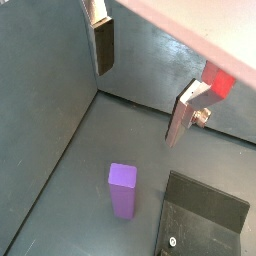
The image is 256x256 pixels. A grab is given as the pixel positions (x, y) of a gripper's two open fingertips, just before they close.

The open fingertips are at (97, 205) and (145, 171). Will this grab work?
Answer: Yes

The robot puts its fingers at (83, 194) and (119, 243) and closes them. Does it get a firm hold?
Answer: No

